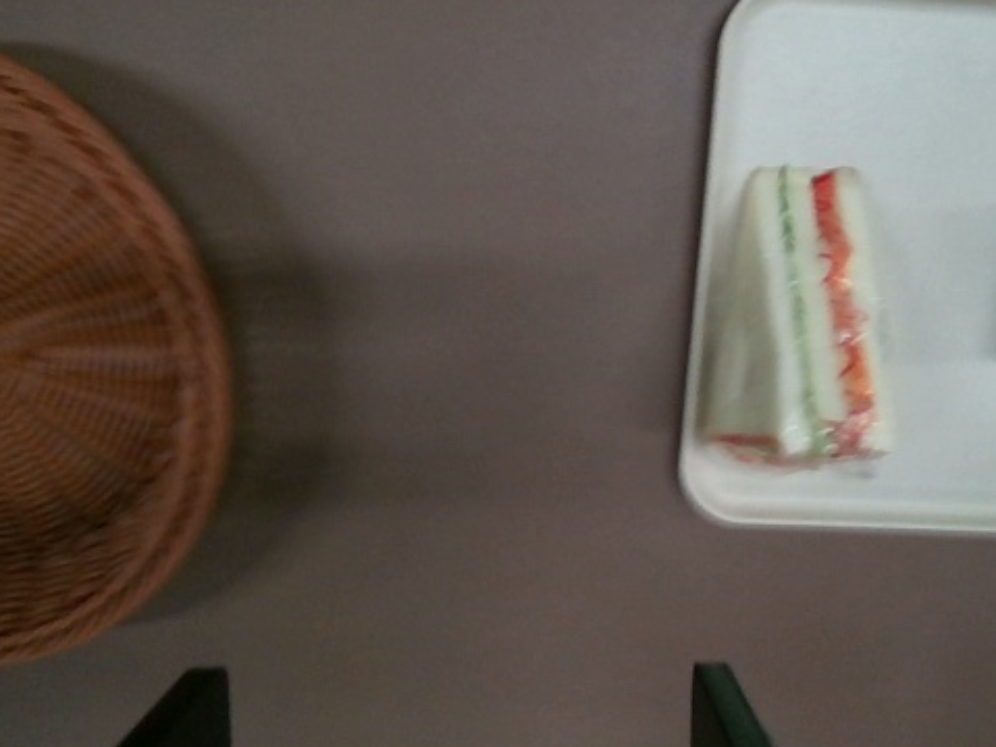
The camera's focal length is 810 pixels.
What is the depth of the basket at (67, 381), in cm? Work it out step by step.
Real size ≈ 24.8 cm
Edge pixels: (68, 100), (68, 646)
Apparent size = 646 − 100 = 546 px
Distance = focal length × real size ÷ apparent size = 810 × 24.8 ÷ 546 = 36.8 cm
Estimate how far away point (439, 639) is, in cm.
44.7
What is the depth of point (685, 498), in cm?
43.2
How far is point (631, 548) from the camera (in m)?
0.437
